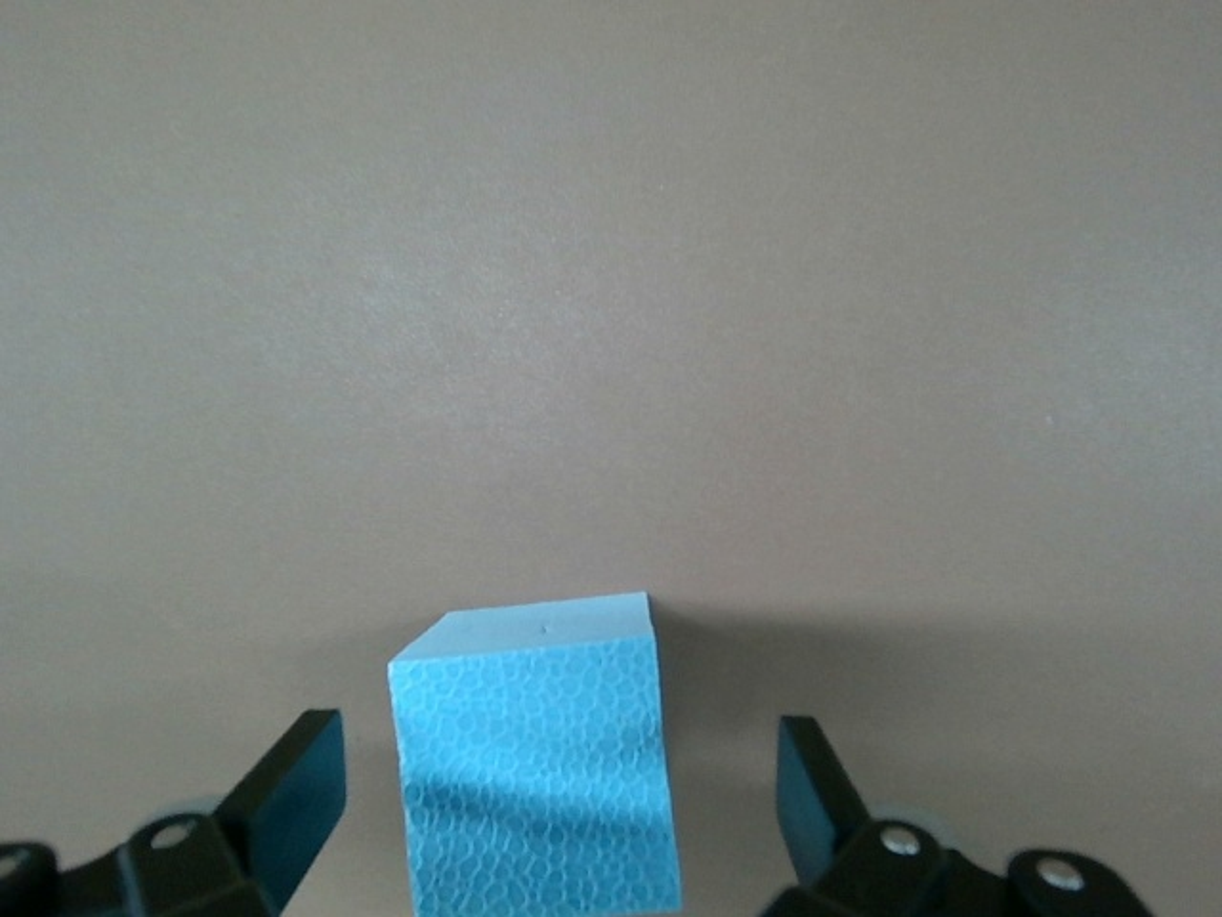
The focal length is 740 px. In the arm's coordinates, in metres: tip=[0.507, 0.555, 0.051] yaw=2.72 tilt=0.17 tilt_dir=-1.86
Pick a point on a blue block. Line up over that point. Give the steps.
Blue block: pixel (539, 755)
Spot straight below the gripper: (567, 730)
Error right in the image: about -0.005 m
Error up in the image: about -0.001 m
Image right, in the arm's axes = (cos(yaw), sin(yaw)) = (cos(2.72), sin(2.72)) = (-0.912, 0.409)
Image up, in the arm's axes = (-sin(yaw), cos(yaw)) = (-0.409, -0.912)
Move = error right * image right + error up * image up = -0.005 * (-0.912, 0.409) + (-0.001) * (-0.409, -0.912) = (0.005, -0.001) m
New position = tip + move = (0.507, 0.555) + (0.005, -0.001) = (0.512, 0.554) m
Length of the move = sqrt(0.005^2 + (-0.001)^2) = 0.005 m
Lined up already (within 0.02 m)? 0.005 < 0.02, so yes
